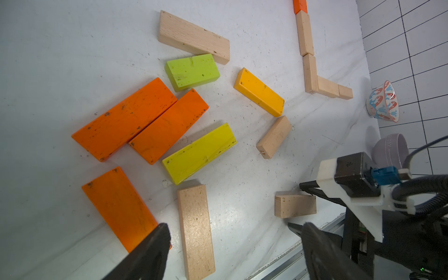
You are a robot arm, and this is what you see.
Am I supposed to move up or down in my camera frame to point at the long plain block at [196, 230]?
Answer:
In the picture, down.
Determine whether the gripper is lined up with the orange block at [118, 206] to a tolerance of 5 centimetres. Answer yes or no.
Answer:
no
Relative to the hand, does the long plain block at [196, 230] fall on the left or right?
Answer:
Left, as far as I can tell.
